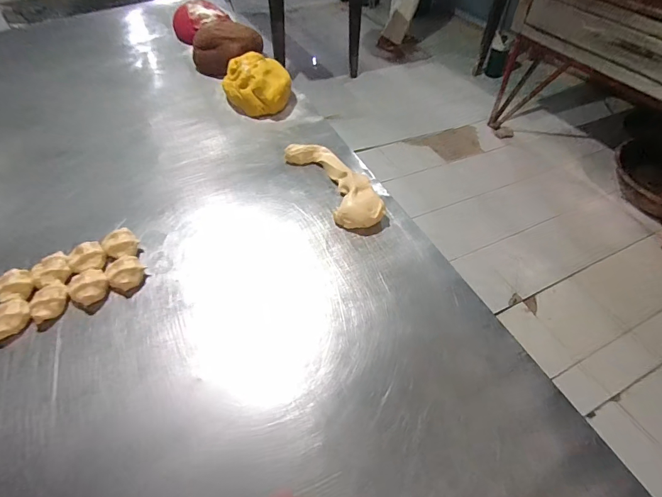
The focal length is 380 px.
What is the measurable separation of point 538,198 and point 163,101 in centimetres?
181.5

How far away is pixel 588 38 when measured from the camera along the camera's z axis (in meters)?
1.85

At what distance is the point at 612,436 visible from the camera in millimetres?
1292

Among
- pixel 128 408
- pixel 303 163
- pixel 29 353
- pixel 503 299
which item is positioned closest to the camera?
pixel 128 408

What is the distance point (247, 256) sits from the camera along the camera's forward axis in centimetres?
73.3

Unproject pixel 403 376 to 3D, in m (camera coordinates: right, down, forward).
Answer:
(0.110, 0.193, 0.567)

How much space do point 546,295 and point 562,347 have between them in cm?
22.0

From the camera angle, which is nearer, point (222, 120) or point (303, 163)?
point (303, 163)

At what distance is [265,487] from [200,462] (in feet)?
0.31

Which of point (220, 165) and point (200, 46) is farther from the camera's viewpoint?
point (200, 46)

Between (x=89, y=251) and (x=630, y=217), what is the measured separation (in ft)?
7.89

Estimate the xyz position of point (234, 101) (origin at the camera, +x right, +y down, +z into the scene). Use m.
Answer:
(-0.262, -0.400, 1.032)

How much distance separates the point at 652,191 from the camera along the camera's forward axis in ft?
5.83

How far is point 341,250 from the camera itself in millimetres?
729

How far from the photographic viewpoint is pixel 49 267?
67.5 centimetres

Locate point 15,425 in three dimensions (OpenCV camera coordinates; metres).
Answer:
(-0.432, 0.242, 0.526)

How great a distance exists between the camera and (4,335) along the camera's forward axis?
61.2cm

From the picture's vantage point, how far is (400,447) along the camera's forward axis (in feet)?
1.65

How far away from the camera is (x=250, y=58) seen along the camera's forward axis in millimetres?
1006

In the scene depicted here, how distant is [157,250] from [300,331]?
1.080ft

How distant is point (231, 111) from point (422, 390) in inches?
33.69

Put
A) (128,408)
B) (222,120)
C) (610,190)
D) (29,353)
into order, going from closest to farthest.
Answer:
1. (128,408)
2. (29,353)
3. (222,120)
4. (610,190)

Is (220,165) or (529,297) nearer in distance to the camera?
(220,165)
